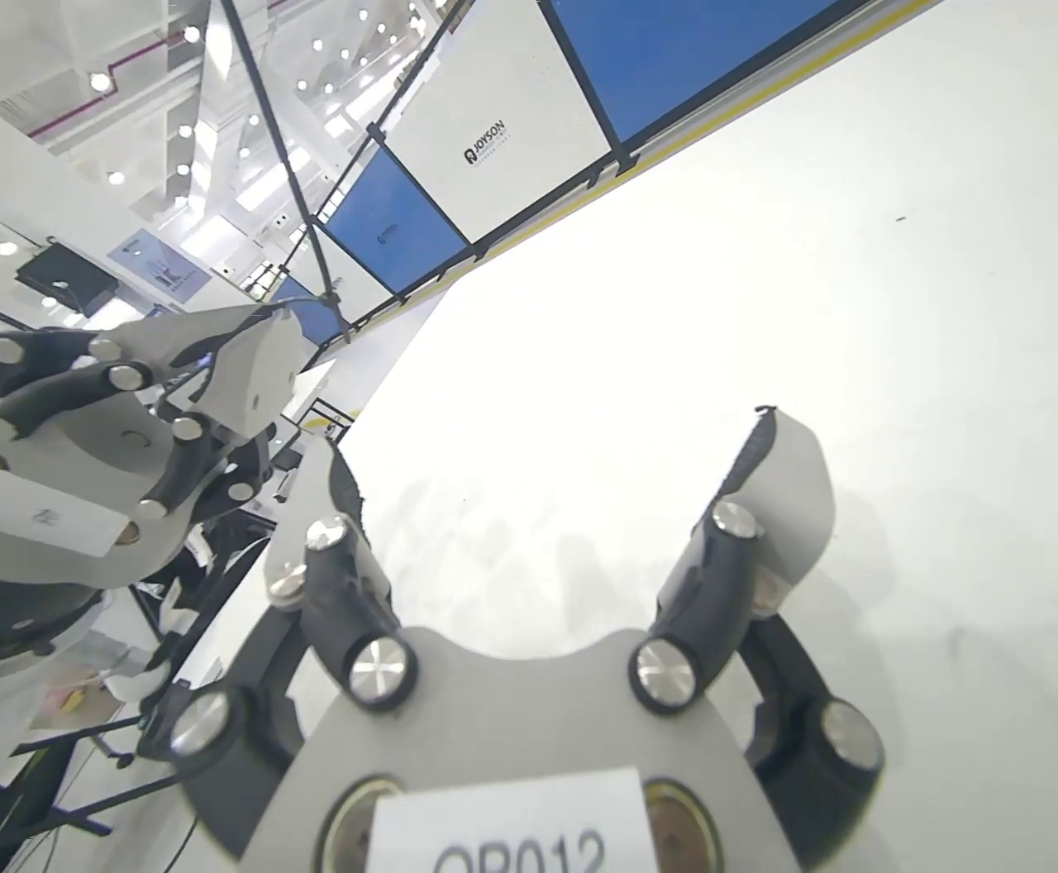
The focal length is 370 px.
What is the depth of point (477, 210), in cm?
246.3
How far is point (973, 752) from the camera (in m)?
0.083
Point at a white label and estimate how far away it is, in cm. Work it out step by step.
Pixel: (585, 822)
Edge pixels: (374, 820), (647, 820)
Apparent span = 647 − 374 = 273 px
Physical span ≈ 3.2 cm
Distance = focal length × physical span ÷ apparent span = 370 × 3.2 ÷ 273 = 4.3 cm
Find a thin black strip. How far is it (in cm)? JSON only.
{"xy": [626, 162], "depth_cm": 207.7}
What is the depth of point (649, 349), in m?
0.234
